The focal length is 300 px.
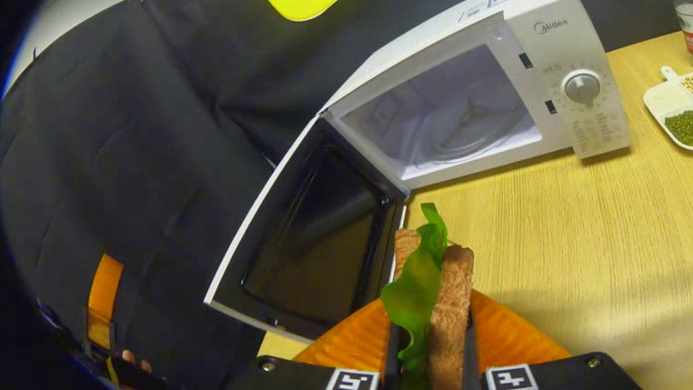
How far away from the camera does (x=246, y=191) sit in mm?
1186

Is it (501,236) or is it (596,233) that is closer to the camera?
(596,233)

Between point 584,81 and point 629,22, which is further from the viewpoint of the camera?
point 629,22

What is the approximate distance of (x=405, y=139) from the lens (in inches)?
20.56

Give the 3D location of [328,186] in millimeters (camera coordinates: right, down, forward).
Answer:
(-25, -12, 408)

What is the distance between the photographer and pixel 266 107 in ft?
2.983

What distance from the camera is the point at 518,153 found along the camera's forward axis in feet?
1.170

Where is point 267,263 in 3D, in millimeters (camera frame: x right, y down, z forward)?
(-87, 82, 300)

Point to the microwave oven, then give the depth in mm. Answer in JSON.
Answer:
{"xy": [559, 76], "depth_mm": 217}

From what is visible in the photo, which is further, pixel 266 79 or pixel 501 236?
pixel 266 79

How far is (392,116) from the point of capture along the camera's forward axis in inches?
19.75

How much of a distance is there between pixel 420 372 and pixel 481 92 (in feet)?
1.604

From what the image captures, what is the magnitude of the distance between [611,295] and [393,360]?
0.851 feet

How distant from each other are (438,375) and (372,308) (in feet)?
0.152

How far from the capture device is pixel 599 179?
26.2cm

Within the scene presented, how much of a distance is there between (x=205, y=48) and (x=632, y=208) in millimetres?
1160

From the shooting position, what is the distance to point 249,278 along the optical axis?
0.277 metres

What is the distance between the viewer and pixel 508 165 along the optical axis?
39.9 centimetres
